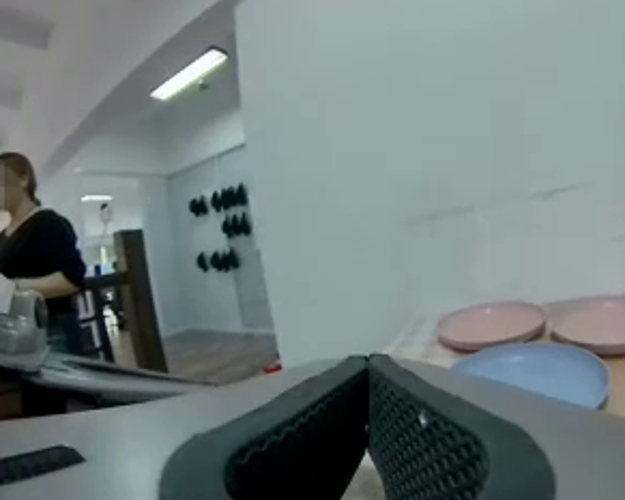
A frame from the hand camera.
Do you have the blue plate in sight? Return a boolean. True
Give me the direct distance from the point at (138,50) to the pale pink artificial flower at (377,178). There isn't a pale pink artificial flower in this view.
